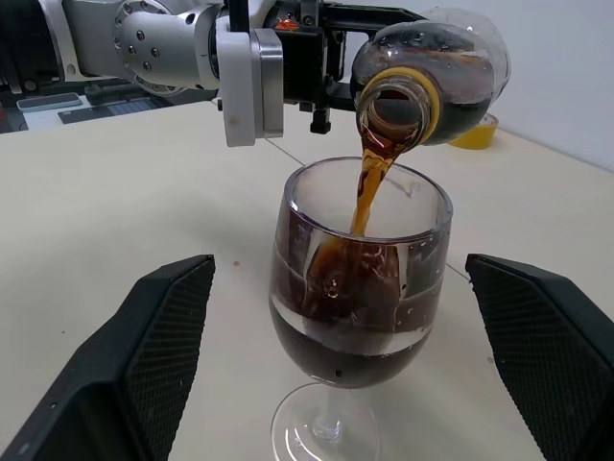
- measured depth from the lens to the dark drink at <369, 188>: 6.2 in
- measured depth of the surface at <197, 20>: 8.5 in
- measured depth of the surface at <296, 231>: 5.4 in
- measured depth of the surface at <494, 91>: 6.1 in
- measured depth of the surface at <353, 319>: 5.4 in
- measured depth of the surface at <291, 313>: 5.8 in
